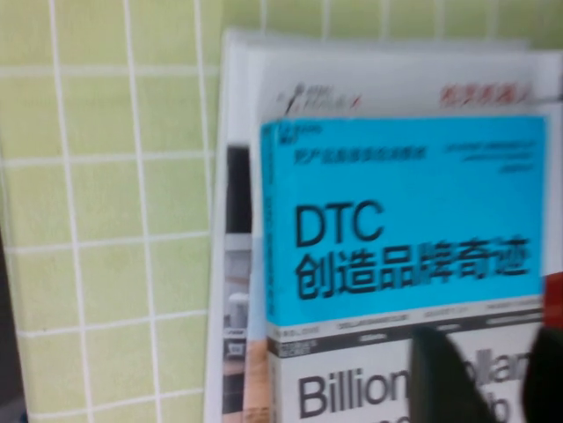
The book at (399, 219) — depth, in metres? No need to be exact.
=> approx. 0.30 m
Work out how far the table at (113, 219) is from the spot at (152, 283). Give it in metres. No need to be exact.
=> approx. 0.04 m
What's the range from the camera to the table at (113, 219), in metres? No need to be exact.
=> approx. 0.31 m
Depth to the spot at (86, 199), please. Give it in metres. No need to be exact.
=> approx. 0.30 m
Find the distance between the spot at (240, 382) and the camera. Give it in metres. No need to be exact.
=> approx. 0.30 m
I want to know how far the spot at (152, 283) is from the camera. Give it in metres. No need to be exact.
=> approx. 0.32 m
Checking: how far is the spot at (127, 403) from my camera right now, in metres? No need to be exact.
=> approx. 0.32 m
